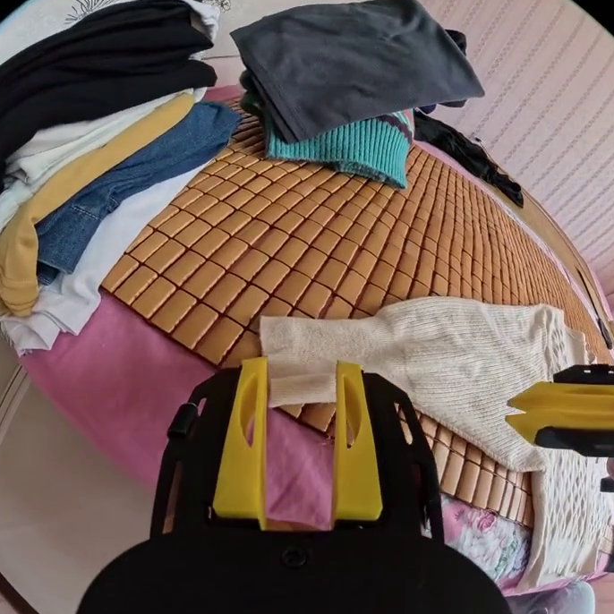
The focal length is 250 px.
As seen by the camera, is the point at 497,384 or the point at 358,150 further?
the point at 358,150

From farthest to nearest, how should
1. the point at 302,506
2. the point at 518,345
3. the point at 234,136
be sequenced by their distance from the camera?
1. the point at 234,136
2. the point at 518,345
3. the point at 302,506

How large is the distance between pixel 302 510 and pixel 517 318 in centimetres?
38.9

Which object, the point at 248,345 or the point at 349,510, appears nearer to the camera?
the point at 349,510

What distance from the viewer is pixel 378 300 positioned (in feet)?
0.829

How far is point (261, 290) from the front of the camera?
0.224 m

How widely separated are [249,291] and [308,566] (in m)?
0.204

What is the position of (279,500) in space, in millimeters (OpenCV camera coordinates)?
(-19, 133, 140)

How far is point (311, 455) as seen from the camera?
6.36 inches

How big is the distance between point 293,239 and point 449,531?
13.02 inches

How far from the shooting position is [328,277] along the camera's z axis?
9.91 inches

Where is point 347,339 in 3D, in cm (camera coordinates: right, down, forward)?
(3.5, 2.7, 21.2)

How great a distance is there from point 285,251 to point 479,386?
250 mm

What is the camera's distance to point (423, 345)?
8.88 inches

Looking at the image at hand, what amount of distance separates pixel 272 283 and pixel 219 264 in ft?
0.174

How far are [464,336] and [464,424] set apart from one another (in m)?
0.098

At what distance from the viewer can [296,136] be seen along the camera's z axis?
0.334m

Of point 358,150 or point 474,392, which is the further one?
point 358,150

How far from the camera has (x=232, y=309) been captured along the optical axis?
0.678 feet

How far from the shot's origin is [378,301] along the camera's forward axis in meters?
0.252

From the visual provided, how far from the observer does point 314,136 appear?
0.340m

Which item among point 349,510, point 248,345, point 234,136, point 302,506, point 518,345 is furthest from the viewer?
point 234,136

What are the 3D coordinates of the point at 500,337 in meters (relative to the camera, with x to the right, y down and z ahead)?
(0.252, 0.028, 0.270)
